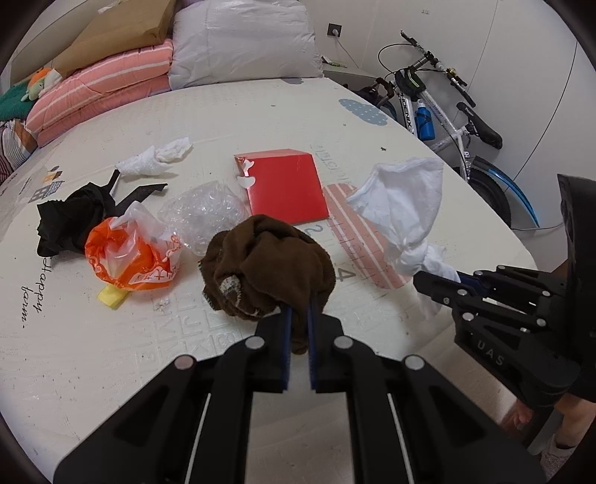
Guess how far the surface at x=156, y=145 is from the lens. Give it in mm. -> The depth of the surface at x=156, y=145 is 321 mm.
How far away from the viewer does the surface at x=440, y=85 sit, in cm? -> In camera coordinates, the surface at x=440, y=85 has a depth of 73.7 cm.
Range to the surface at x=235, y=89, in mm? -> Seen from the camera, the surface at x=235, y=89 lies at a depth of 510 mm.
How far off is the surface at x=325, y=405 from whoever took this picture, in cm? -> The surface at x=325, y=405 lies at roughly 14.6 cm from the camera.
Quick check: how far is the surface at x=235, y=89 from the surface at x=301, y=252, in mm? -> Going straight from the surface at x=235, y=89 to the surface at x=301, y=252 covers 600 mm.
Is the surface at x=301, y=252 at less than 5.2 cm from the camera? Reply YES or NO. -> NO.
